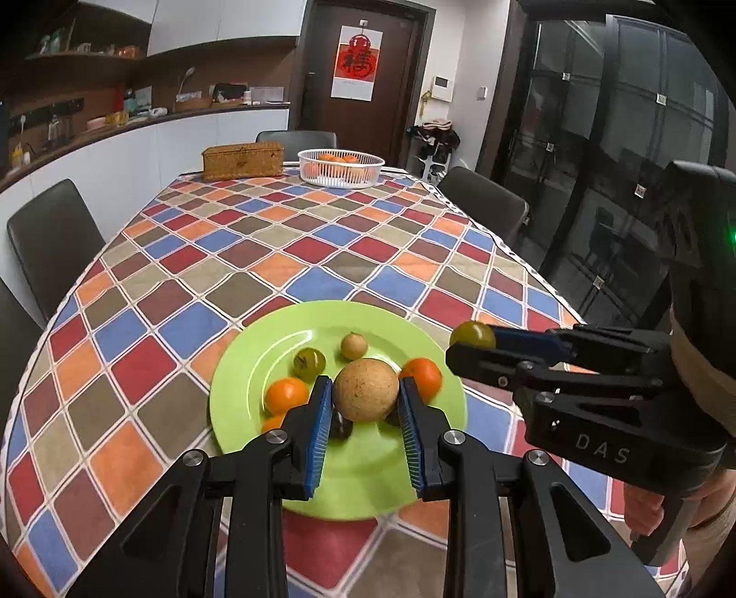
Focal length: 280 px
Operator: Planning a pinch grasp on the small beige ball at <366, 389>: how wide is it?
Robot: 2.6 cm
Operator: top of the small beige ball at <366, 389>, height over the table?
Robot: 12.8 cm
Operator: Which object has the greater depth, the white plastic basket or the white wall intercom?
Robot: the white wall intercom
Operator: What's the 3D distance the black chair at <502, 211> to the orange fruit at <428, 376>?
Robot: 57.8 cm
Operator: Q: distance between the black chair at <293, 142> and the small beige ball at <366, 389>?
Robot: 120.6 cm
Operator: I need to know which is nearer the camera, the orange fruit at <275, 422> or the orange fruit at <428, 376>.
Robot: the orange fruit at <275, 422>
